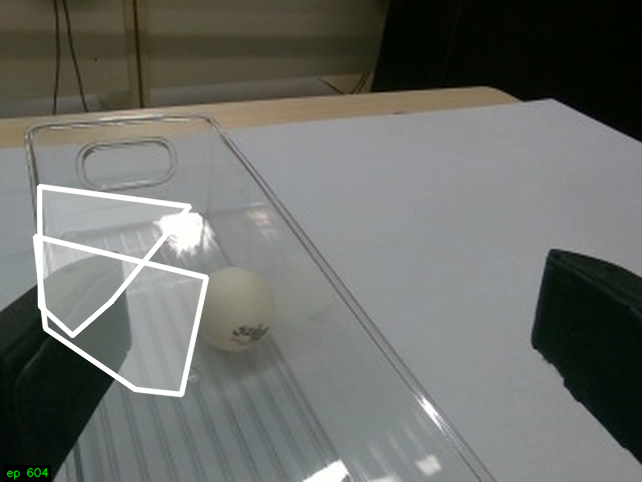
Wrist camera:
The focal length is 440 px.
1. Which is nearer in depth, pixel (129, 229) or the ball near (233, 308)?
The ball near (233, 308).
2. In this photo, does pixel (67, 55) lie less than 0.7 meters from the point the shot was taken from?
No.
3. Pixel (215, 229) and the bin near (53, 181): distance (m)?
About 0.100 meters.
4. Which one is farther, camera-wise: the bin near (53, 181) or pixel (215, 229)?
Pixel (215, 229).
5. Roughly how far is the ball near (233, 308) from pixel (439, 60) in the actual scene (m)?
About 1.378 meters.
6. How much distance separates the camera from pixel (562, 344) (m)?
About 0.086 meters.
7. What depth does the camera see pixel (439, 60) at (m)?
About 1.375 meters.
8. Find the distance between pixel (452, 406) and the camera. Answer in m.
About 0.224 meters.
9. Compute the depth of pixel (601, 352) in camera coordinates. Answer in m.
About 0.078 meters.
